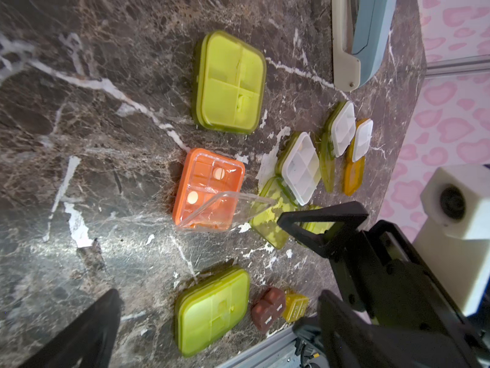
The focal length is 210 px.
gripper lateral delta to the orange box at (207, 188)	Left by 1 cm.
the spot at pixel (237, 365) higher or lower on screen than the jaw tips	Lower.
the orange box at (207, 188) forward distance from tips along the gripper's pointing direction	10 cm.
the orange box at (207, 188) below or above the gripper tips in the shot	Above.
